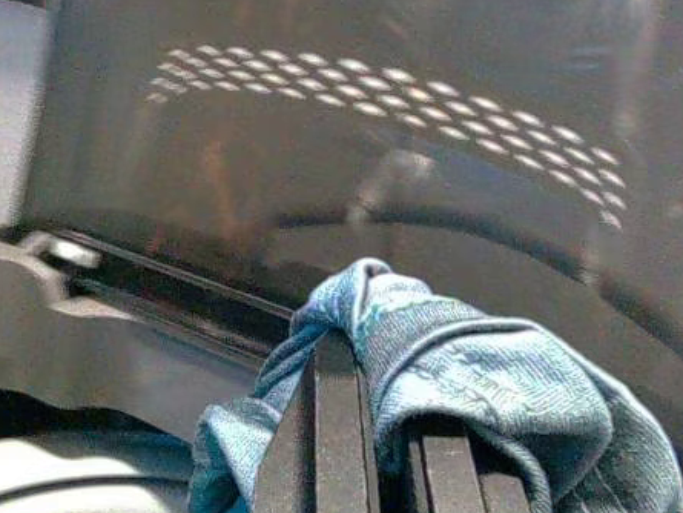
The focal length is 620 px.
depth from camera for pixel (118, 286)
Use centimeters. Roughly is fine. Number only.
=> 38
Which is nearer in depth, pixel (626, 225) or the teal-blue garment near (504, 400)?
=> teal-blue garment near (504, 400)
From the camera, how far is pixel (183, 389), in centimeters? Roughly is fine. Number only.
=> 36
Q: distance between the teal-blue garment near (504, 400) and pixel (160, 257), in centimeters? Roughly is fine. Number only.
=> 34
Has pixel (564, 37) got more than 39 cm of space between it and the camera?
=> no
